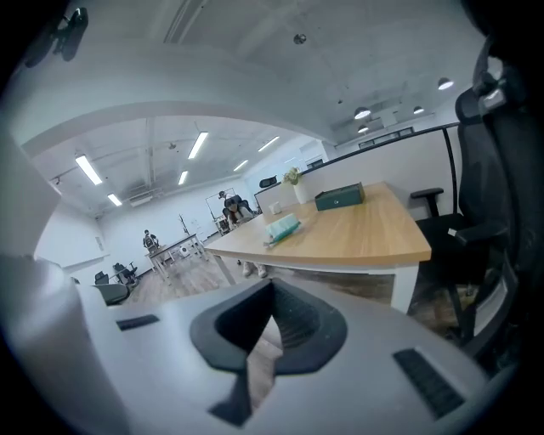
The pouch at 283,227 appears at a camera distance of 1.8 feet.
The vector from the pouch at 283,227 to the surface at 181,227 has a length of 18.2 feet.
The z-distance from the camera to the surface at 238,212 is 7.2 feet.
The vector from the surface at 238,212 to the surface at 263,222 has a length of 4.3 feet.
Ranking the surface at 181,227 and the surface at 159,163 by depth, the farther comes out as the surface at 181,227.
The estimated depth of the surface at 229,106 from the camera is 4.2 feet.
